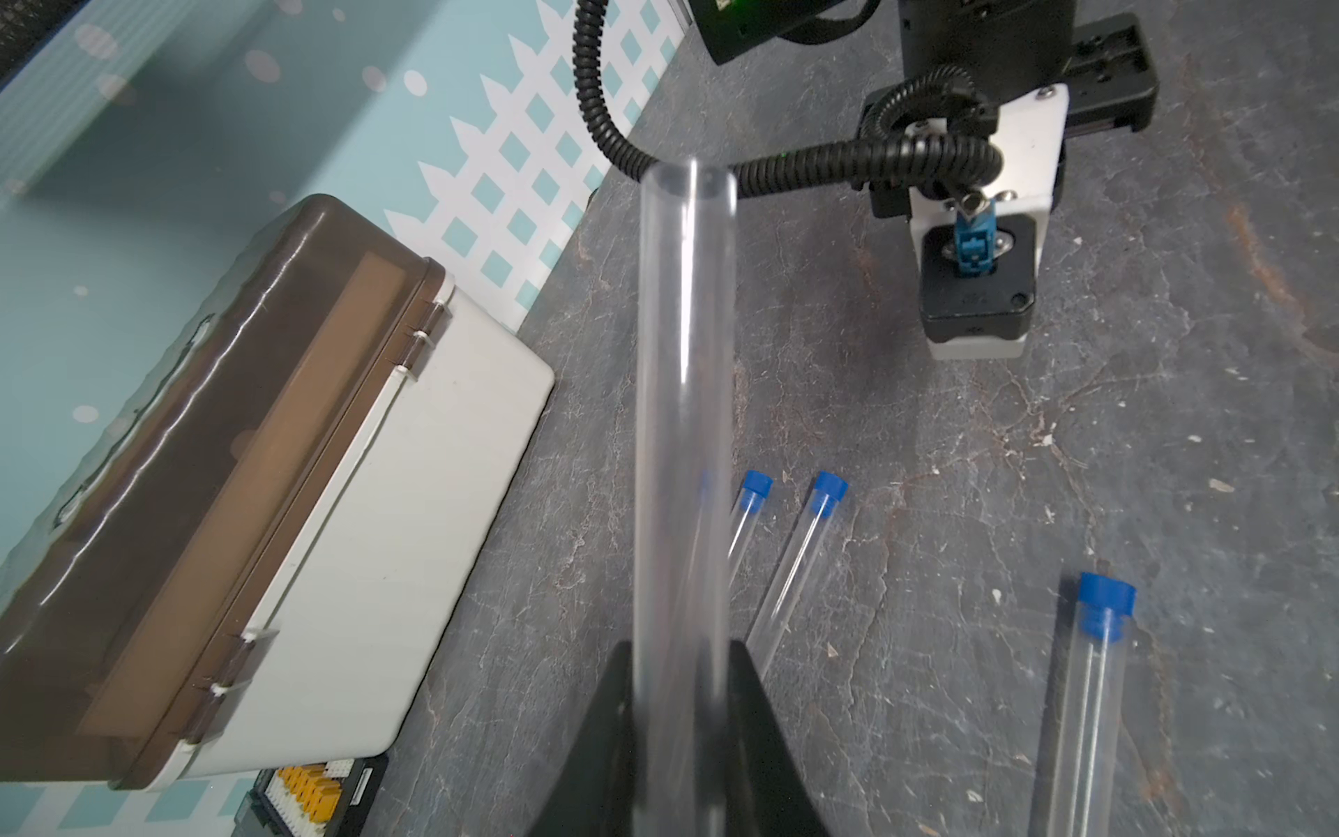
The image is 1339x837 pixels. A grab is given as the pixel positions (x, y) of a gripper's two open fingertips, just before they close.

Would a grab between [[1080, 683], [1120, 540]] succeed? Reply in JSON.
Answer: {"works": true}

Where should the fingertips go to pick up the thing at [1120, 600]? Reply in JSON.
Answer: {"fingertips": [[1041, 591], [1174, 633]]}

